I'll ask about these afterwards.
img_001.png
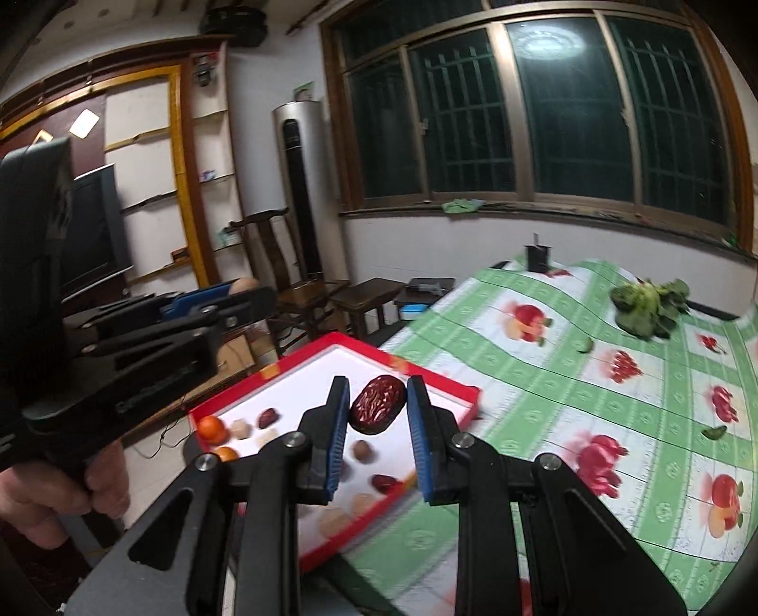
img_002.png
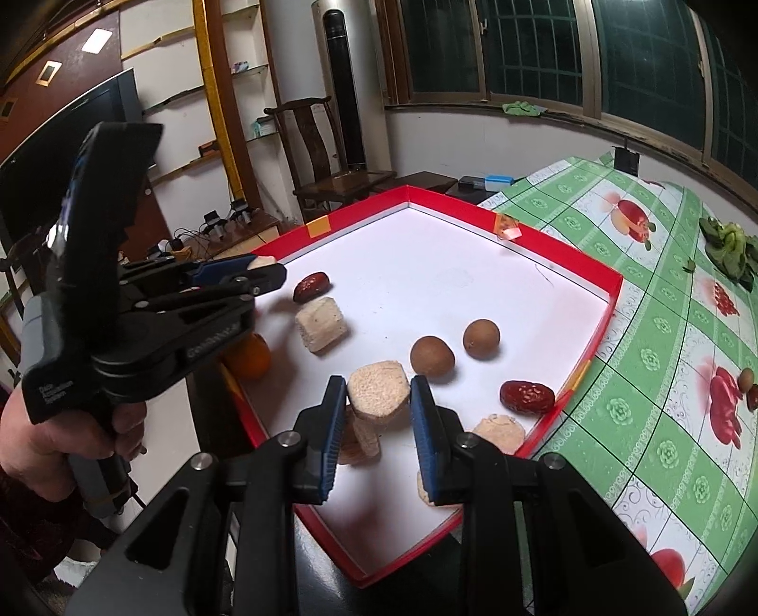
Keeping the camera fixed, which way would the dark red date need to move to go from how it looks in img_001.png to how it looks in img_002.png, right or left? Right
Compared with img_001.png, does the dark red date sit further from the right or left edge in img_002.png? Left
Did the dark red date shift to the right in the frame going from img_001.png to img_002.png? Yes
